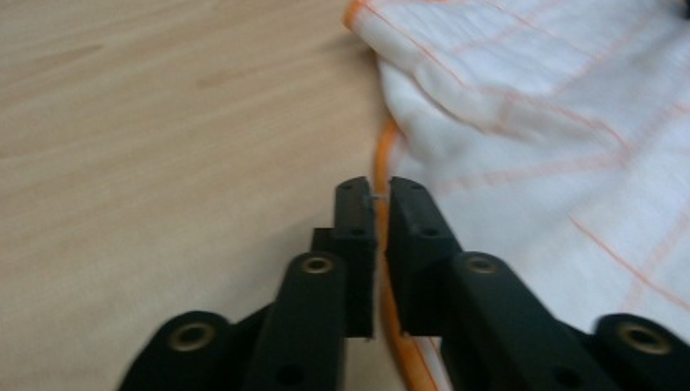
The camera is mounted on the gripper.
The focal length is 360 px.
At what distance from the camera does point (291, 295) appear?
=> Maybe 6.4 centimetres.
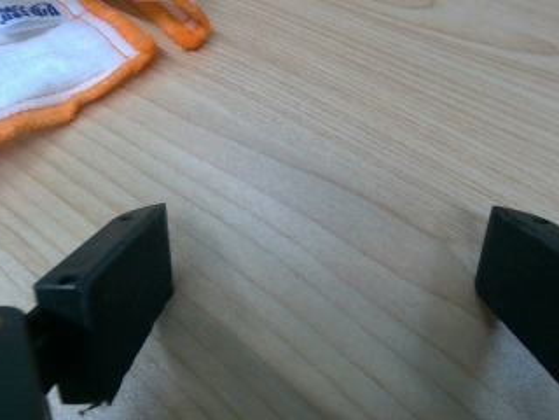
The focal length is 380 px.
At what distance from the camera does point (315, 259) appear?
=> Maybe 10.4 centimetres.
